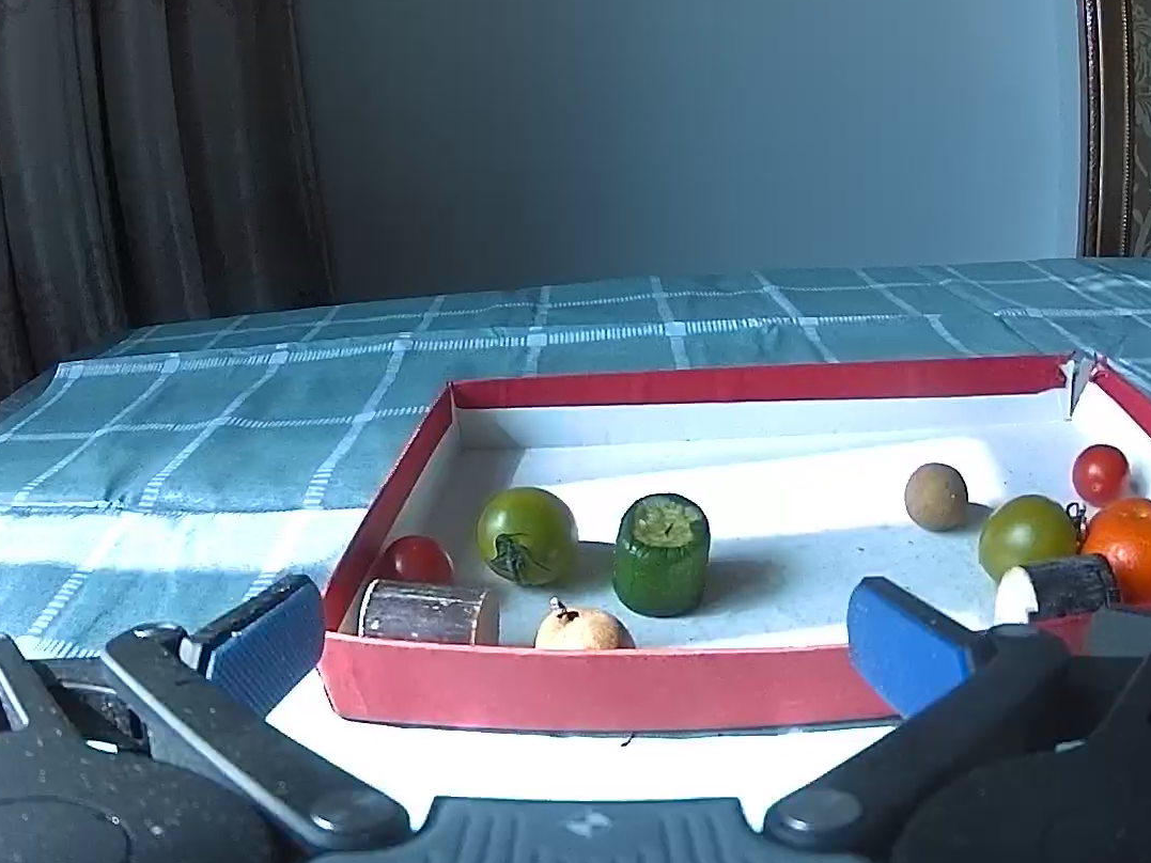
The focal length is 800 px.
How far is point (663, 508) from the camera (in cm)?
25.1
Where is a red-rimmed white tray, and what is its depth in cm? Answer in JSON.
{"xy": [600, 690], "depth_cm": 19.3}
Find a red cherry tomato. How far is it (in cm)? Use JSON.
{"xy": [1099, 473], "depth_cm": 27.2}
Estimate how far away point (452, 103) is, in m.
1.194
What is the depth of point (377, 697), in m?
0.204
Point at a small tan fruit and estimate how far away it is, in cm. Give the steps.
Pixel: (584, 628)
Edges: (541, 624), (626, 627)
Size in pixels = sqrt((626 - 541)**2 + (627 - 624)**2) = 85 px
Actual size ~ 2.3 cm
Depth = focal length * actual size / size in pixels = 800 * 2.3 / 85 = 21.6 cm
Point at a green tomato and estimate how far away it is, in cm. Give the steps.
Pixel: (527, 535)
Edges: (476, 537), (576, 537)
Size in pixels = 576 - 476 = 100 px
Actual size ~ 3.4 cm
Depth = focal length * actual size / size in pixels = 800 * 3.4 / 100 = 27.2 cm
